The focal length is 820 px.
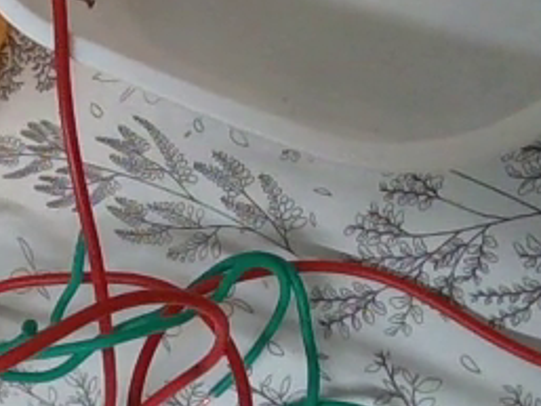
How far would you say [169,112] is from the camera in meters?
0.24

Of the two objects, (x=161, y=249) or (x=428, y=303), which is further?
(x=161, y=249)

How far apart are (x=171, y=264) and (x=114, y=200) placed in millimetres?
27

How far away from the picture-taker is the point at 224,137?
0.24 meters

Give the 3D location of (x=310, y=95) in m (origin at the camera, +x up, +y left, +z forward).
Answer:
(0.030, -0.011, 0.232)

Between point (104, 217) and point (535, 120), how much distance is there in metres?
0.14

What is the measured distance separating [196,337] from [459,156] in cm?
10.5

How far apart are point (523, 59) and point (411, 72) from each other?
0.03 meters

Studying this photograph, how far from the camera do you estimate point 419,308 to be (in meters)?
0.22

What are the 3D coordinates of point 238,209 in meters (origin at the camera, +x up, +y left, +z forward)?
(-0.002, 0.009, 0.236)

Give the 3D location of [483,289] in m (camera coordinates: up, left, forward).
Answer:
(-0.022, -0.053, 0.217)

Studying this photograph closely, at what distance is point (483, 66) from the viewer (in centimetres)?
22.1

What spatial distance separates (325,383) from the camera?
0.22 metres

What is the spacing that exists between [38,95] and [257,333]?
4.07 inches

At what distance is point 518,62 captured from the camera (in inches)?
8.58

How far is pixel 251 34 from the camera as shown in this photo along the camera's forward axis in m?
0.24

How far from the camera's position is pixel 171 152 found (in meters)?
0.24

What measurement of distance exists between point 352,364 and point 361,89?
0.07m

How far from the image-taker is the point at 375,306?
0.22 metres
